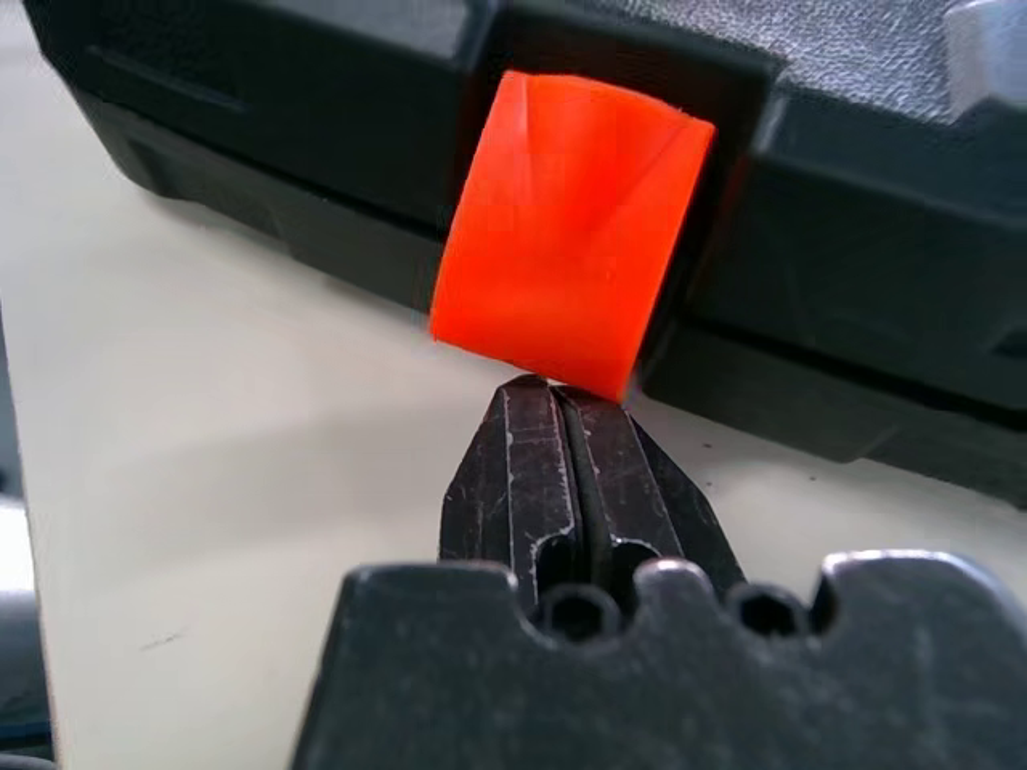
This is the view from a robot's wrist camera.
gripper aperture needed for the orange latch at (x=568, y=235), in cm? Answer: approximately 2.8 centimetres
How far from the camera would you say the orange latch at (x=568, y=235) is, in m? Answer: approximately 0.081 metres
